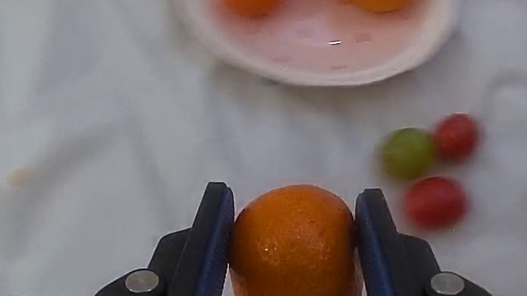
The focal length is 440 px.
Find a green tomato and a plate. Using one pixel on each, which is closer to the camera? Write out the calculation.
Green tomato: at (407, 153), depth ≈ 24.7 cm
Plate: at (316, 40), depth ≈ 30.2 cm
Compare the depths: 24.7 < 30.2
Closer: green tomato
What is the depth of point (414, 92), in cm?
28.4
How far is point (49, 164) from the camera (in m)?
0.220
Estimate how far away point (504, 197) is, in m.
0.249
